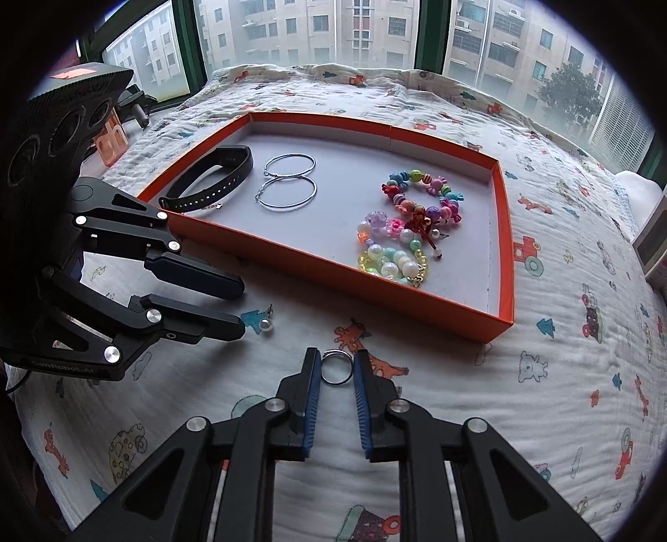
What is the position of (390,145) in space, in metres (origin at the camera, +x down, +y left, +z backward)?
(-0.152, -0.059, -0.238)

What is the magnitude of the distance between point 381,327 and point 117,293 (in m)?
0.208

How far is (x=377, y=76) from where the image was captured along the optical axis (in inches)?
14.75

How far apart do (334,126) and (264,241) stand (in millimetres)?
195

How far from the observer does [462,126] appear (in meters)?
0.300

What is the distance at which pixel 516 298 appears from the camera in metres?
0.149

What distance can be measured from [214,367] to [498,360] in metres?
0.167

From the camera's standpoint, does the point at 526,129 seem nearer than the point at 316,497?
No

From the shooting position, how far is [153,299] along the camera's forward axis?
97 millimetres

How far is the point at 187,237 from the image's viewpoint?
0.577 ft

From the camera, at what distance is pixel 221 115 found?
1.122ft

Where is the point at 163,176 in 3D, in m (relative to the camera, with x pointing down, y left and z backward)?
(-0.113, 0.172, -0.196)

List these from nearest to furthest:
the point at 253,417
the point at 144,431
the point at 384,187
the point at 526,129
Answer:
the point at 253,417
the point at 144,431
the point at 384,187
the point at 526,129

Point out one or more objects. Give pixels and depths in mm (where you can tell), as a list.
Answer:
- white quilt (459,396): 118 mm
- orange-walled shallow box lid (317,261): 130 mm
- black wristband (217,179)
- red knotted charm (419,221): 164 mm

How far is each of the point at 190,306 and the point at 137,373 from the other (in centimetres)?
7.5

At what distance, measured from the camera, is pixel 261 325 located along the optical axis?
5.57 inches

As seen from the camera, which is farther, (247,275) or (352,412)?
(247,275)

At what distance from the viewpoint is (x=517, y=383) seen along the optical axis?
118 mm
